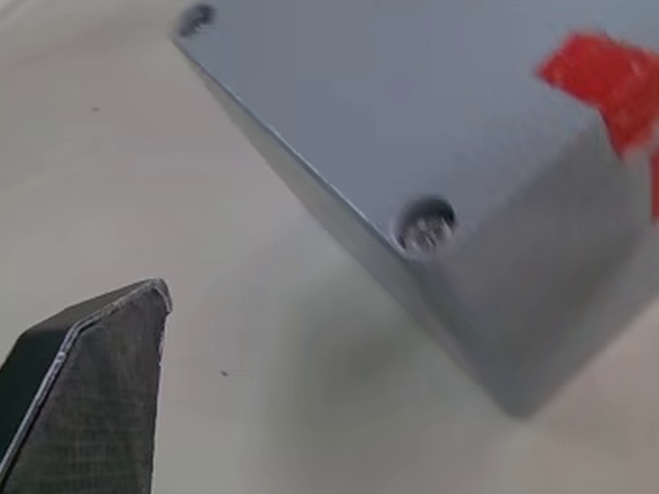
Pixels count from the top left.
1. Determine the distance from pixel (568, 144) to pixel (357, 210).
[1] 1.0 in
[2] 0.5 in
1
2. Let me know how far beyond pixel (568, 144) pixel (309, 68) sits along the viewing direction.
[1] 1.4 in
[2] 2.3 in
[3] 3.6 in
[4] 0.9 in
4
3. farther from camera: pixel (353, 307) than pixel (625, 68)?
[1] No
[2] Yes
2
4. Does the gap between the lens and pixel (103, 386) exceed 2 in?
[1] No
[2] Yes
2
5. Estimate how far from the lens pixel (357, 210) is.
[1] 3.7 in
[2] 5.4 in
1
6. How much distance separates the camera from pixel (502, 45)?
[1] 1.9 in
[2] 3.8 in
2
